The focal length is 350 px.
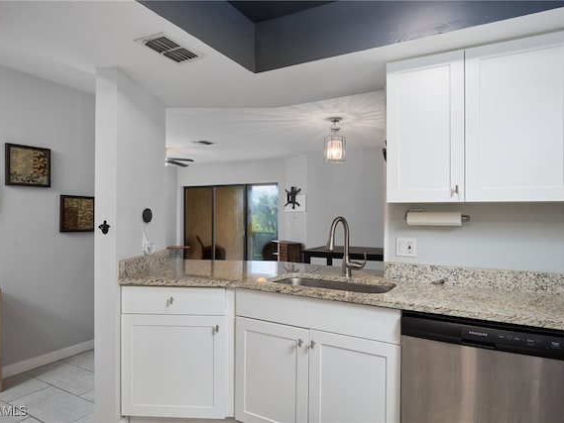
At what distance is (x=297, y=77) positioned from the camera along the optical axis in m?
2.18

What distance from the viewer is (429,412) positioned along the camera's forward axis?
1.49 meters

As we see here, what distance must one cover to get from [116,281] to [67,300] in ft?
5.07

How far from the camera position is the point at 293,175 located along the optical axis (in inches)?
241

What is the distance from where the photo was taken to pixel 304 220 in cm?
592

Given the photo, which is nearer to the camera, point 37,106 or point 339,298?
point 339,298

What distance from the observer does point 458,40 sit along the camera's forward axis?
1713mm

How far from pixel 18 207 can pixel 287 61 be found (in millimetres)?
2439

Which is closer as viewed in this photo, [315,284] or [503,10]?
[503,10]

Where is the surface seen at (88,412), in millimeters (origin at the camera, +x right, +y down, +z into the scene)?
(-1256, 1306, 2258)

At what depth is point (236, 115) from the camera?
3.69 meters

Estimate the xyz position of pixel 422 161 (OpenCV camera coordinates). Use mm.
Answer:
(741, -261, 1866)

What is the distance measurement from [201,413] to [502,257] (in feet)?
6.13

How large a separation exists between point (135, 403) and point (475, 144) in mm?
2344

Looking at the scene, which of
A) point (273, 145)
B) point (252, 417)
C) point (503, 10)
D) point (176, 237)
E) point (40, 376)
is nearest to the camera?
point (503, 10)

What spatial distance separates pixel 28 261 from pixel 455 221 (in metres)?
3.20

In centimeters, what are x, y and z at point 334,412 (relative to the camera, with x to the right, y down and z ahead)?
(25, 98, 172)

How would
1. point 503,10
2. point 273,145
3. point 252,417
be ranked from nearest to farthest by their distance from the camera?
point 503,10 < point 252,417 < point 273,145

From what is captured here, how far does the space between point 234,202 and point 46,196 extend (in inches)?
162

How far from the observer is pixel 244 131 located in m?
4.43

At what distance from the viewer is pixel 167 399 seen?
2023 millimetres

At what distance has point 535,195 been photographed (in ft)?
5.35

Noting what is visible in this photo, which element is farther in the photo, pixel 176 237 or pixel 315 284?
pixel 176 237
